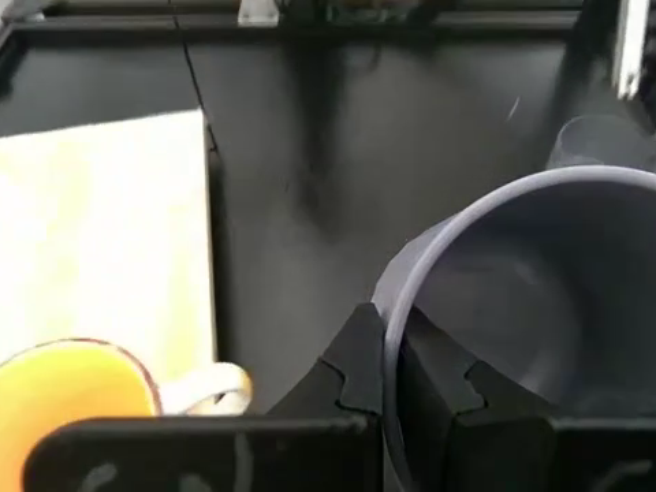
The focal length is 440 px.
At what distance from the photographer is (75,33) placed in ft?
1.797

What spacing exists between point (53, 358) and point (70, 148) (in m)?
0.262

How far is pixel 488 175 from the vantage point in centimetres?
41.5

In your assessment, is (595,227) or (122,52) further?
(122,52)

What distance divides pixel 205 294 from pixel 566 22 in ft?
1.728

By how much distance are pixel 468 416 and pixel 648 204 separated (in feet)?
0.234

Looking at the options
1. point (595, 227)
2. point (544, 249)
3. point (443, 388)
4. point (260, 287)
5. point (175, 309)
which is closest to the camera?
point (443, 388)

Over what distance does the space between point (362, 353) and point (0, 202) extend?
381 mm

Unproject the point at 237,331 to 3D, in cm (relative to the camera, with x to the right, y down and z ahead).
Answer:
(-6.9, 6.6, 34.1)

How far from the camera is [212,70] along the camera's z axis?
0.508 metres

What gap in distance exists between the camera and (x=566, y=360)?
0.139 metres

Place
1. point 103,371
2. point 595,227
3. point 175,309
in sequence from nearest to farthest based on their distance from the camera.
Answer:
point 595,227, point 103,371, point 175,309

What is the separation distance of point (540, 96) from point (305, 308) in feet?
1.146

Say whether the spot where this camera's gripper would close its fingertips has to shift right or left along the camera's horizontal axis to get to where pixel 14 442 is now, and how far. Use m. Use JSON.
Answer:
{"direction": "left", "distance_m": 0.144}

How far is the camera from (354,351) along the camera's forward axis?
3.04 inches

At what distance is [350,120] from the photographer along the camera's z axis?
459 millimetres

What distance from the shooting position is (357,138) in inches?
17.50

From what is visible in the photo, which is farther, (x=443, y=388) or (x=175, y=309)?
(x=175, y=309)

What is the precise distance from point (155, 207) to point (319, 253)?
0.134 metres

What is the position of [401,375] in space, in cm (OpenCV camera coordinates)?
(1.4, 2.5, 8.5)

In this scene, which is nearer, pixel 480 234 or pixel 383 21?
pixel 480 234

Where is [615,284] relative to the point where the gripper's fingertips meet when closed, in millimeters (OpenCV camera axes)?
(67, -9, 13)

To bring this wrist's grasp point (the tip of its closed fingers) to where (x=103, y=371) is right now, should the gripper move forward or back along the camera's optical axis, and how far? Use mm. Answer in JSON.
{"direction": "forward", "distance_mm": 75}

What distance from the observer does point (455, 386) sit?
6.4 centimetres

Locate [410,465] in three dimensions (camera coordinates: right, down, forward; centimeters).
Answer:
(1.6, 4.1, 8.2)

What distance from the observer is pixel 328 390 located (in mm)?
64

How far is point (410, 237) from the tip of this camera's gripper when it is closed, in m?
0.280
